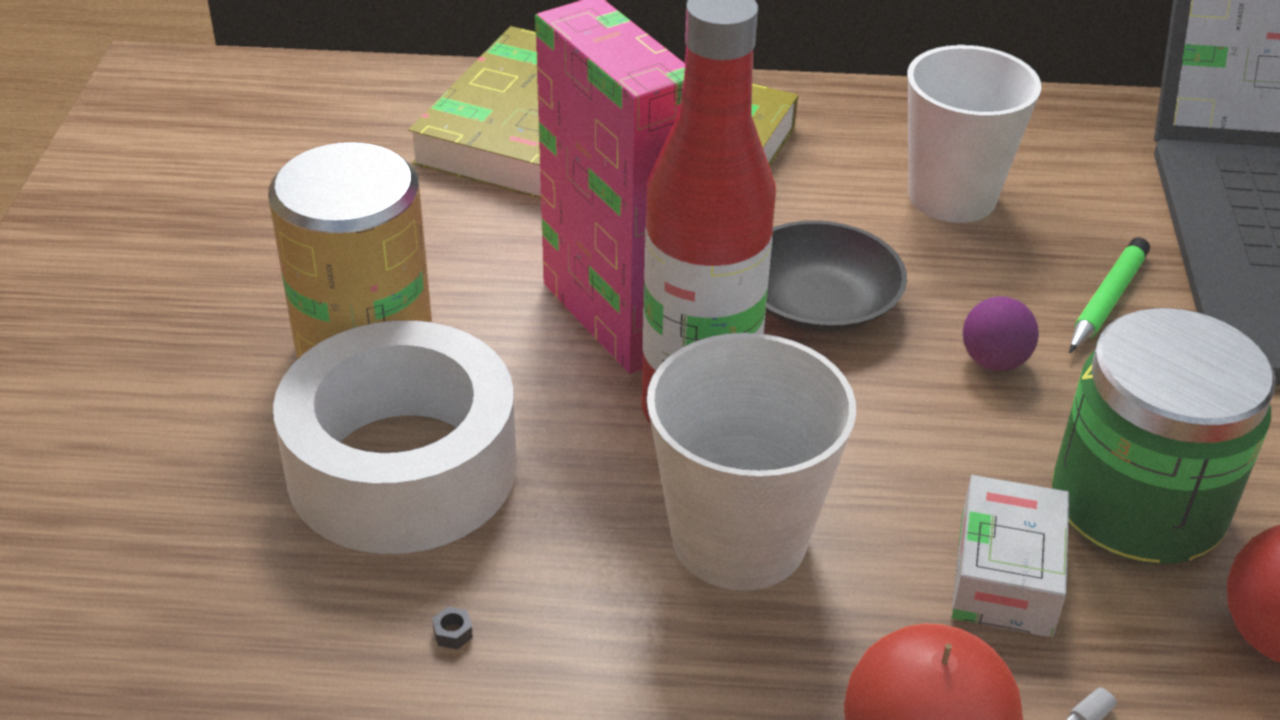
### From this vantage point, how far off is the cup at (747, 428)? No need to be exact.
Approx. 73 centimetres

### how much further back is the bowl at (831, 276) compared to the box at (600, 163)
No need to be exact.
Approx. 12 centimetres

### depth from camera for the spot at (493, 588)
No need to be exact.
Approx. 71 centimetres

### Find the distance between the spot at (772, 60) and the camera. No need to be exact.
Approx. 131 centimetres

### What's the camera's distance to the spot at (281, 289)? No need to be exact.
Approx. 87 centimetres

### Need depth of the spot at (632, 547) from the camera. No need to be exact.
Approx. 73 centimetres

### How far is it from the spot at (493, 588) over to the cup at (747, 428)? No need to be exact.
Approx. 14 centimetres

